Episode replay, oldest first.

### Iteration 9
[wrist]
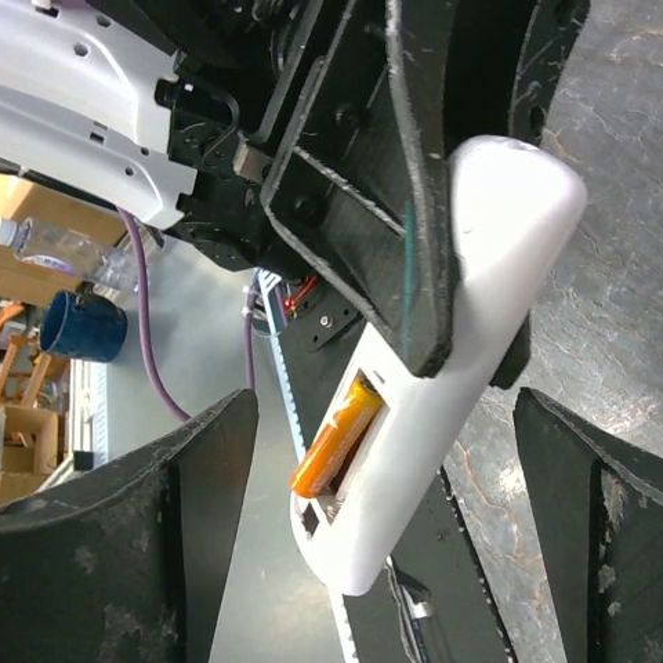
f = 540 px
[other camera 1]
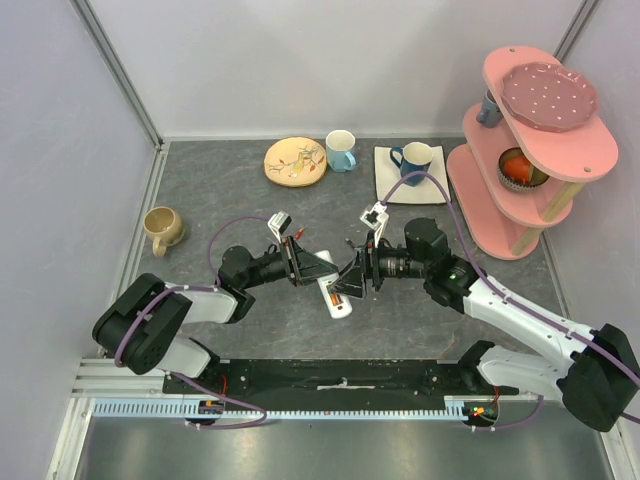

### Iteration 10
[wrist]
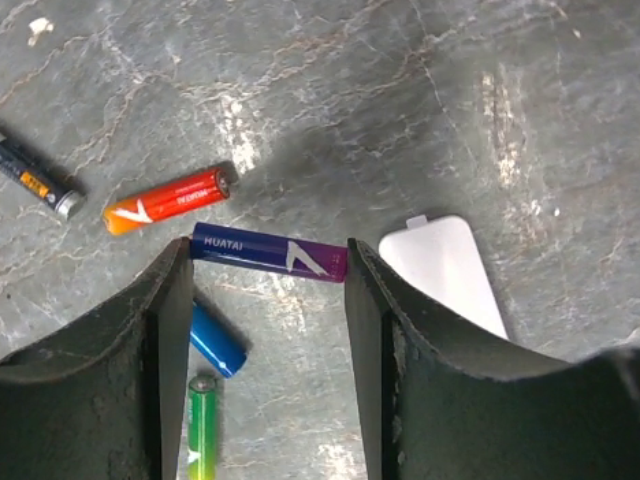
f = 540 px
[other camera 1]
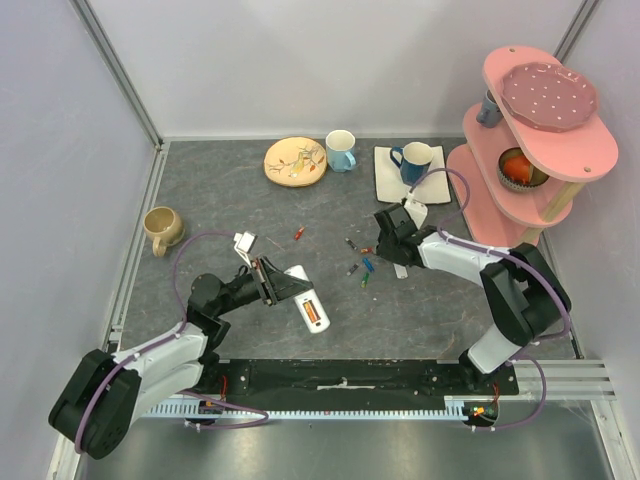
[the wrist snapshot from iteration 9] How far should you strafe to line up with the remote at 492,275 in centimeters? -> Right 2.6 cm
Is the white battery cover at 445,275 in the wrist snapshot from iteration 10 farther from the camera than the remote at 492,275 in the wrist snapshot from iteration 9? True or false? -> True
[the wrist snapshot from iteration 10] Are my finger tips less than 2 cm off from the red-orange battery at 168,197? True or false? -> False
